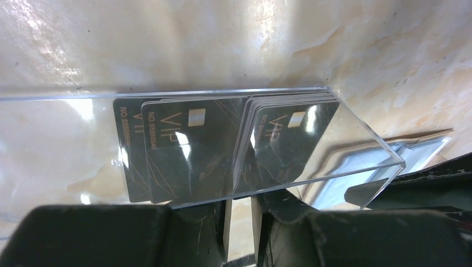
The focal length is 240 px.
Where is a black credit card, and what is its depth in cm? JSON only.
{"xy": [191, 127], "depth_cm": 11.9}
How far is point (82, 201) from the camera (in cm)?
15.3
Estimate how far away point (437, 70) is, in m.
0.17
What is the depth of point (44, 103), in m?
0.10
